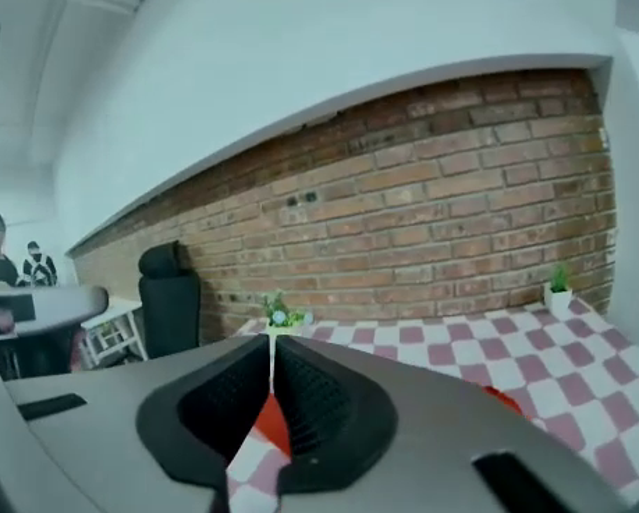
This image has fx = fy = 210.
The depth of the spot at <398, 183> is 0.594 metres.
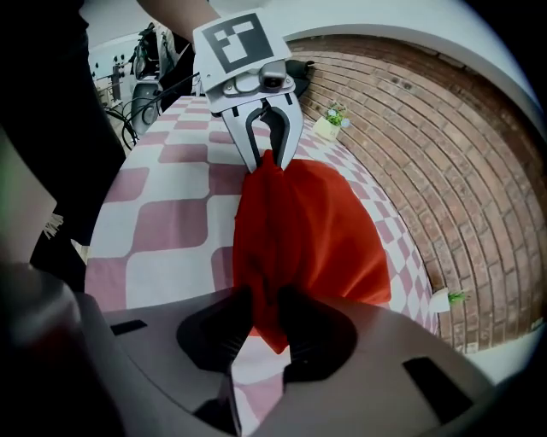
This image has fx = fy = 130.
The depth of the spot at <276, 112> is 0.131 metres.
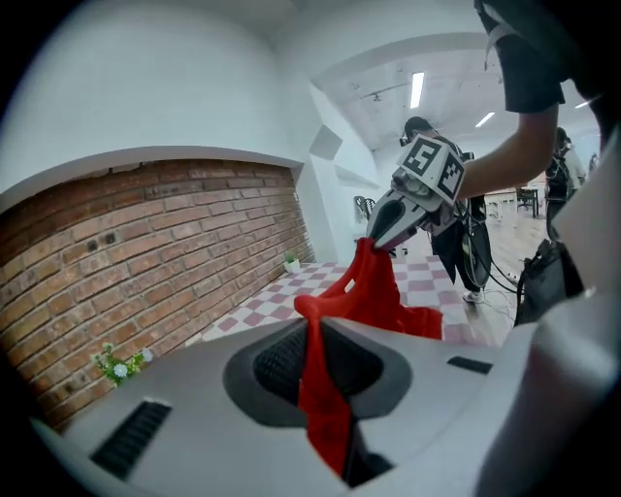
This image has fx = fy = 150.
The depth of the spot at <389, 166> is 4.891 metres.
